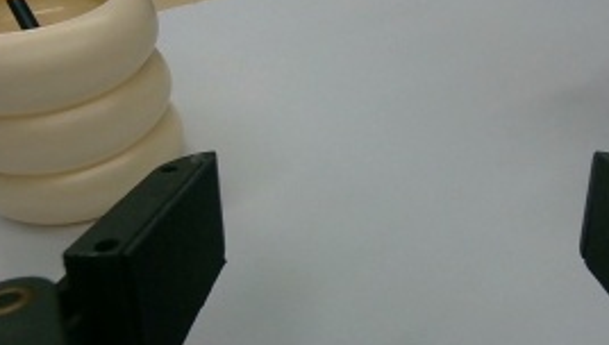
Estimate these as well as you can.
depth from camera for the holder at pixel column 39, row 89
A rough figure will do.

200 mm

how far away is the spot at pixel column 489, row 187 from the camera in this shot
A rough figure will do.

263 mm

Quick one: depth of the spot at pixel column 566, row 200? A rough figure will do.

252 mm

Estimate the depth separation of the spot at pixel column 485, row 187 relative to the spot at pixel column 519, row 273. A rough figure will do.

43 mm

In this photo, does the spot at pixel column 551, row 253 lie less than 100 mm from the point the shot was taken from? Write 1 for yes and 0 for no.

0

